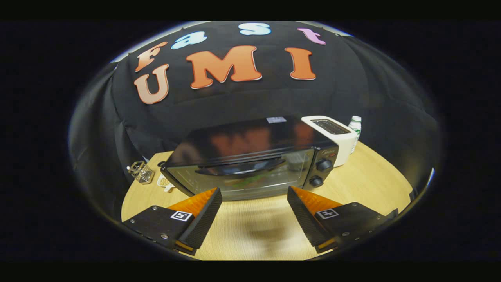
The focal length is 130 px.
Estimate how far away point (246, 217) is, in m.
0.288
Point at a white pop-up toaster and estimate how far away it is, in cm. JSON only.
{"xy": [336, 131], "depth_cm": 36.0}
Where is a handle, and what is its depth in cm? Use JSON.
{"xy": [247, 167], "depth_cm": 22.4}
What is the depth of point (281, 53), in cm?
44.8
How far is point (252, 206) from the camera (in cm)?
32.2
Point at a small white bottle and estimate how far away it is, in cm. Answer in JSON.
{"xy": [355, 123], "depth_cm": 36.8}
